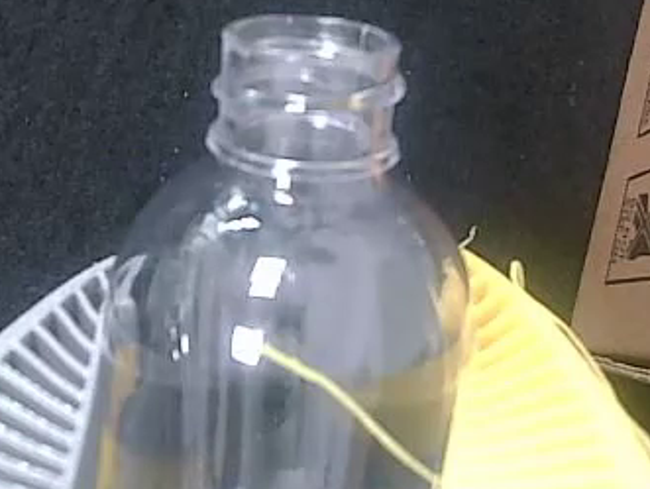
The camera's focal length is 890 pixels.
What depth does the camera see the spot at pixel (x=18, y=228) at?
185 mm

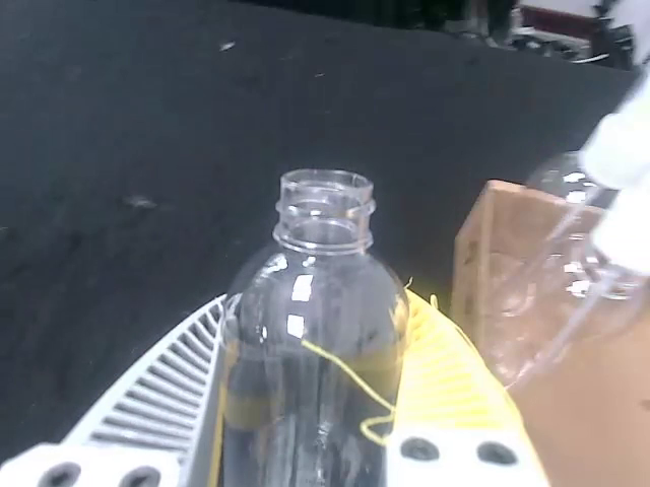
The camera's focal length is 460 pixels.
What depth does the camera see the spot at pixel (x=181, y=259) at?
253 mm

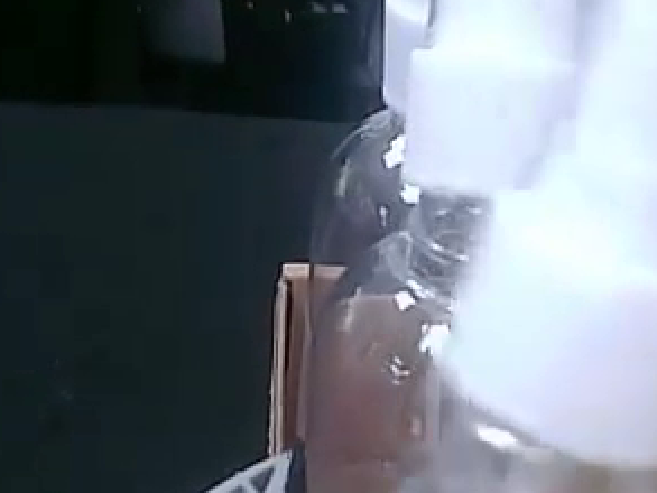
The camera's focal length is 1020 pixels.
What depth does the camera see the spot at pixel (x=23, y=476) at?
233 mm

